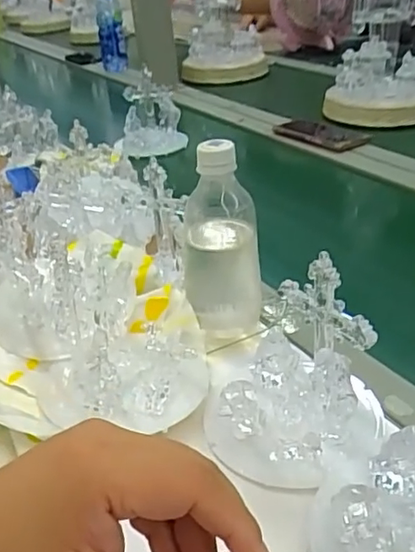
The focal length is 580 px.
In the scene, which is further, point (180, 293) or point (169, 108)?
point (169, 108)

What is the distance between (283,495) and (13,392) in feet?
0.725

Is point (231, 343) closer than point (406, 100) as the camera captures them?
Yes

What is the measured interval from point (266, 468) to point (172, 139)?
78.2cm

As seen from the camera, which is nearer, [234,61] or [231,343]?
[231,343]

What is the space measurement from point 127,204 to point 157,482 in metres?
0.454

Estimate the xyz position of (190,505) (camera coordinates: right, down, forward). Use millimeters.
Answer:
(-6, 78, 195)

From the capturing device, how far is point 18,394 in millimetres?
447

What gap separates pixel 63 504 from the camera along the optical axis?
0.192 m

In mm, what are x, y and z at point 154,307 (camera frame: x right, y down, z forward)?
(-48, 29, 531)

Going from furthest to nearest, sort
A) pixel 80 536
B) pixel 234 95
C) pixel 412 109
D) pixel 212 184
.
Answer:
pixel 234 95 → pixel 412 109 → pixel 212 184 → pixel 80 536

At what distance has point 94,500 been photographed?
191 millimetres

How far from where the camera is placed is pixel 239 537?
20.0cm

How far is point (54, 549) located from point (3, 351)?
325 millimetres

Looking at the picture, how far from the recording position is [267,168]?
99.2 centimetres

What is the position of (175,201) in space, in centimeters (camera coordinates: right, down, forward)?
(-3.3, -7.4, 59.1)

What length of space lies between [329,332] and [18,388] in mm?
248

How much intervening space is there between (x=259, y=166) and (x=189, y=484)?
85.4cm

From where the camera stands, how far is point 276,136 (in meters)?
1.045

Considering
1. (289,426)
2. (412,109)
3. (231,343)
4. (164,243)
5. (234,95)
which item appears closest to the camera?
(289,426)

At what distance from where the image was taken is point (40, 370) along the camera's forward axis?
48.1cm

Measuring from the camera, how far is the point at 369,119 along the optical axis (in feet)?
3.533

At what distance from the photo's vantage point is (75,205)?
599 mm
